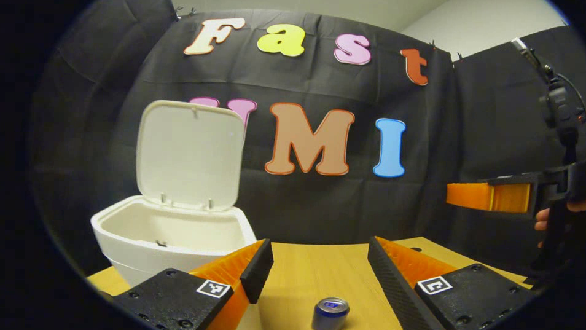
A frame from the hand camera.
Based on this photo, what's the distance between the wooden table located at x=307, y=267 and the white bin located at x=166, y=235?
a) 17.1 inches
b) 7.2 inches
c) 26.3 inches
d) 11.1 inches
a
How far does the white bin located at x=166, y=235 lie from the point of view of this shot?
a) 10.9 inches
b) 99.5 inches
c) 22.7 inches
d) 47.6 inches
a
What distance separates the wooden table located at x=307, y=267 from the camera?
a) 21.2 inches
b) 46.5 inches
a
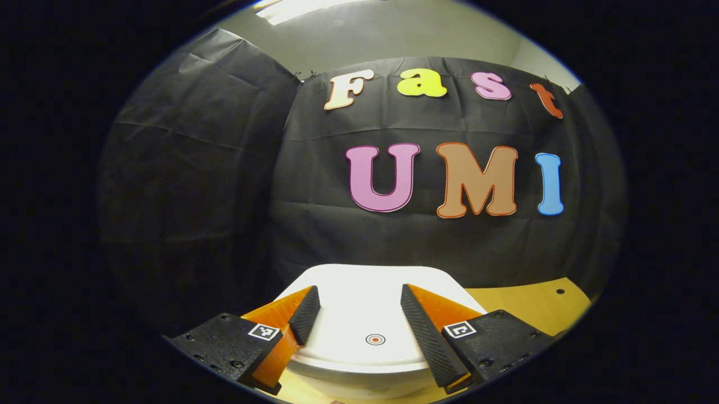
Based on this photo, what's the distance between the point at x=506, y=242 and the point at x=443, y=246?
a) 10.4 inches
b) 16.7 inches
a
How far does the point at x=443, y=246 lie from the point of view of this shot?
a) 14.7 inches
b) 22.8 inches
b
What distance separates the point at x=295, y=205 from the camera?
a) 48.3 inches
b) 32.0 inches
b
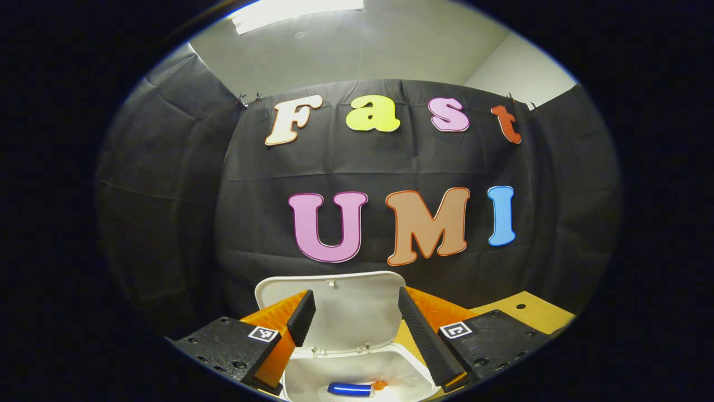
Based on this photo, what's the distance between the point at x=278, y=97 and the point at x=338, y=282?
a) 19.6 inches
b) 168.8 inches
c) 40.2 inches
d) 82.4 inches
c
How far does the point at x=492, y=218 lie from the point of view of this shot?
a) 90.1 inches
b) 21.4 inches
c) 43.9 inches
b
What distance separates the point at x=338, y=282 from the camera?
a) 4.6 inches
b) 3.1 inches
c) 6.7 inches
c
